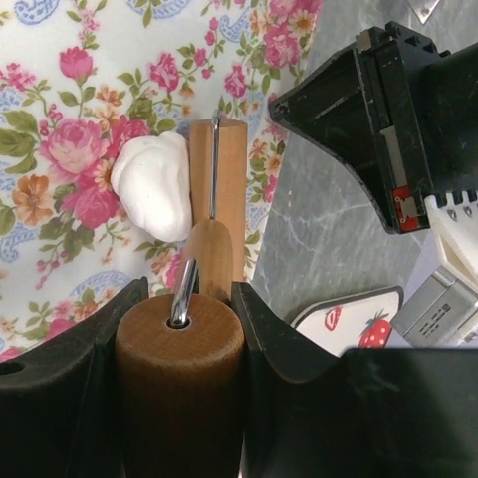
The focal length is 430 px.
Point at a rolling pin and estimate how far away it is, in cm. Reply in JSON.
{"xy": [178, 333], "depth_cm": 9.9}
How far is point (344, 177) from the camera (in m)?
0.393
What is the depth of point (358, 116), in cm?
23.4
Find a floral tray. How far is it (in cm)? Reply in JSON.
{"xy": [50, 79], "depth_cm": 19.2}
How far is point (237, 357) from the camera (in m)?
0.096
